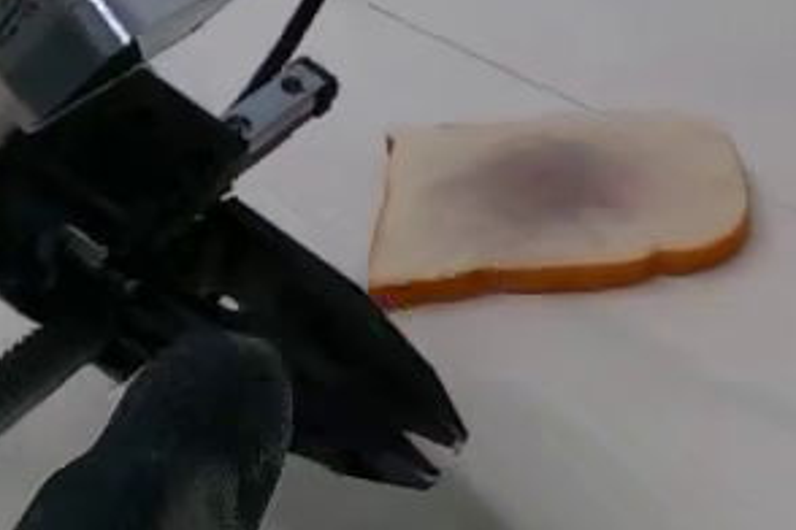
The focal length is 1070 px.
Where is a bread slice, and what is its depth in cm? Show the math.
Pixel: (575, 201)
Opposite edges: (379, 220), (746, 187)
Apparent size = √((746 − 379)² + (220 − 187)²) = 368 px
Physical size ≈ 13.9 cm
Depth = focal length × physical size ÷ apparent size = 1070 × 13.9 ÷ 368 = 40.4 cm
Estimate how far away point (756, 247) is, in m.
0.380
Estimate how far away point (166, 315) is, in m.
0.238
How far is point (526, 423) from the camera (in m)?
0.322
